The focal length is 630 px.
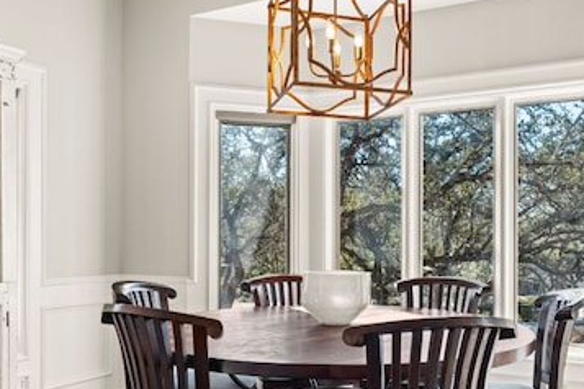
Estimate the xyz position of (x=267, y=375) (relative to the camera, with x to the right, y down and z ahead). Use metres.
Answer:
(-0.07, 0.52, 1.78)

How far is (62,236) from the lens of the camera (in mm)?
4402

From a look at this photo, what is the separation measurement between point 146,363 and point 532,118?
10.3 ft

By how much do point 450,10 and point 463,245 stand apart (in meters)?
1.61

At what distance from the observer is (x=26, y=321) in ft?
13.6

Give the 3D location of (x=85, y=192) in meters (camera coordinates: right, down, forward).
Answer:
(-1.46, -0.01, 4.58)

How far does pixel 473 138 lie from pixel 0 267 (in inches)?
120

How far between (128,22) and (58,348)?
96.6 inches

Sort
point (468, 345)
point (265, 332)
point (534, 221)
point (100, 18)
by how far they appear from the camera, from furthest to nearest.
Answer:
1. point (100, 18)
2. point (534, 221)
3. point (265, 332)
4. point (468, 345)

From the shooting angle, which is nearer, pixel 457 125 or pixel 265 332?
pixel 265 332

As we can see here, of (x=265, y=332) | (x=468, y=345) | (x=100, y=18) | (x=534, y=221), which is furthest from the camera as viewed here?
(x=100, y=18)

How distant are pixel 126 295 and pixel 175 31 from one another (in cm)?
262

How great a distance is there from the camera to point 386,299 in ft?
14.8

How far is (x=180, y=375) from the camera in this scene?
1855 mm

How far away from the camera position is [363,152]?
470cm

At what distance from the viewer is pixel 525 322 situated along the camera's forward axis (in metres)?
4.03

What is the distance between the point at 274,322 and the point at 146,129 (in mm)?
2593

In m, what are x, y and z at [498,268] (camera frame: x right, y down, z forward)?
(1.38, 0.50, 4.10)

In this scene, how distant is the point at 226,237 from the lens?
4712 mm

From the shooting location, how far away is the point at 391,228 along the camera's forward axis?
4.53 metres

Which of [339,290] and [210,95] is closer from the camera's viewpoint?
[339,290]

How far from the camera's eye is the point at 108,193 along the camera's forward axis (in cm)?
475
